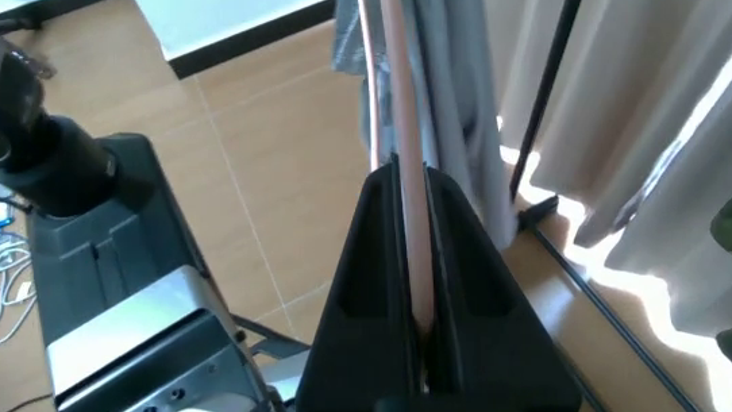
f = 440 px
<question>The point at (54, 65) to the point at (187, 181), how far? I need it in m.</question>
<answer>The direct distance between the point at (54, 65) and the point at (187, 181) works out to 1.097 meters.</answer>
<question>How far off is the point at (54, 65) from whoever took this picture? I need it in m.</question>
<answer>The depth of the point at (54, 65) is 2.017 meters.</answer>
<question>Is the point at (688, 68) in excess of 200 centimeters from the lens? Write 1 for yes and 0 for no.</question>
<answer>0</answer>
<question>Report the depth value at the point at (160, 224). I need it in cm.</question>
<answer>In this image, the depth of the point at (160, 224) is roughly 44.5 centimeters.</answer>
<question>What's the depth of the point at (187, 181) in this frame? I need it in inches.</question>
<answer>The range from the camera to the point at (187, 181) is 60.1 inches.</answer>
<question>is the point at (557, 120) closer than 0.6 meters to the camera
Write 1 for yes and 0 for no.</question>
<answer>0</answer>
